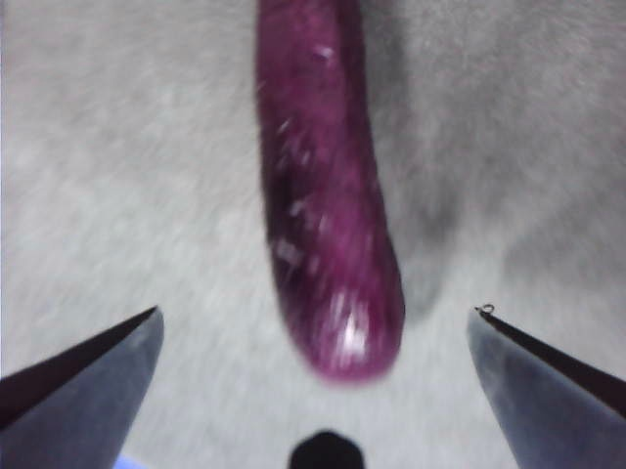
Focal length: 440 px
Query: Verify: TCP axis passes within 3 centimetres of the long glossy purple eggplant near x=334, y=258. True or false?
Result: True
